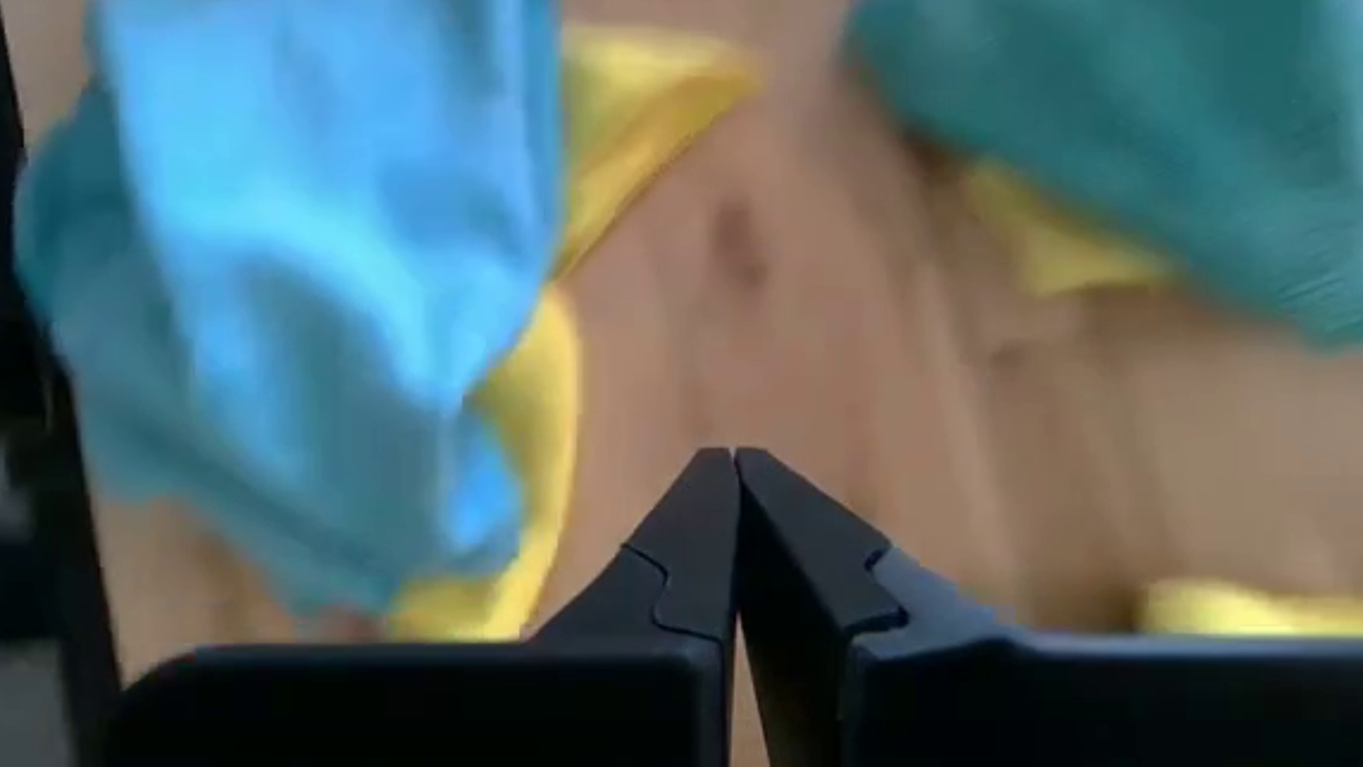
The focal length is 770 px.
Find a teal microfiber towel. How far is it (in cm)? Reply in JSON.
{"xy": [289, 201], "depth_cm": 21.3}
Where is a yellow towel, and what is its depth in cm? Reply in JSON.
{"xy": [656, 84], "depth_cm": 25.9}
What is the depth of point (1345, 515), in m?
0.258
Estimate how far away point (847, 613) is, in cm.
6.3
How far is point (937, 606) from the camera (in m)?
0.063
